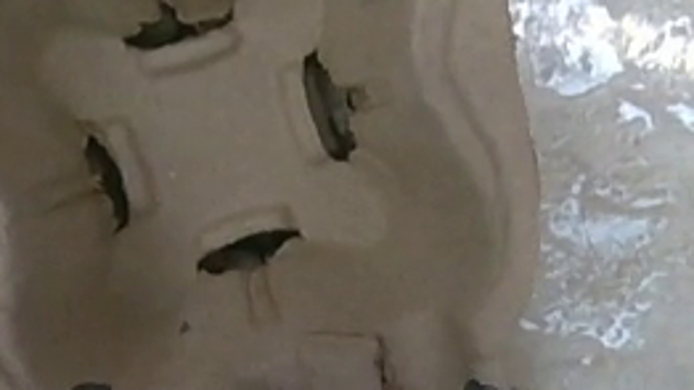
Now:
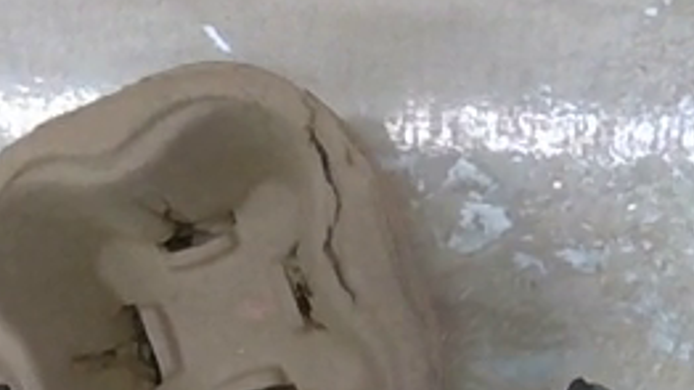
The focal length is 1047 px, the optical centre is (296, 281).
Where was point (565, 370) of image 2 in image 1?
[657, 240]
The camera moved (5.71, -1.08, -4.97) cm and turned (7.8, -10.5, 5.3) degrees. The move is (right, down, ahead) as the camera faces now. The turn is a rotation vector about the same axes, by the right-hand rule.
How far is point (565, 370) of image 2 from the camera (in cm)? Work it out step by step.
In image 1: (657, 240)
Lens distortion: small
Corrected for the turn = (657, 240) rotated by (-7.8, 10.5, -5.3) degrees = (891, 340)
Disparity in x = 891 − 565 = 326 px
Pixels from centre = 891 − 296 = 595 px
Depth = (focal length × move right − pixels from centre × move ahead) / disparity = (1047 × 5.71 − 595 × (-4.97)) / 326 = (5978.37 − (-2957.15)) / 326 = 8935.52 / 326 = 27.4 cm
